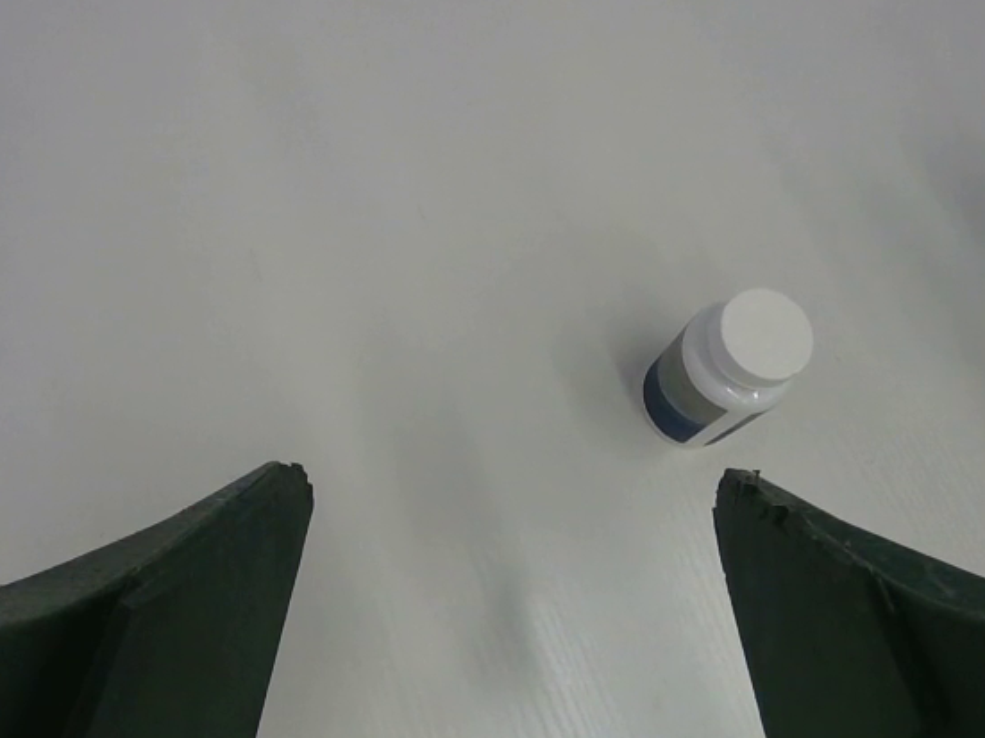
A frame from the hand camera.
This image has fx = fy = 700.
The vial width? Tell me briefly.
I'd estimate 46 millimeters.
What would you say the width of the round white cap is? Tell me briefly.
37 millimeters, roughly.
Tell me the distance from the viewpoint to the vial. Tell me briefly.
It's roughly 270 millimeters from the lens.
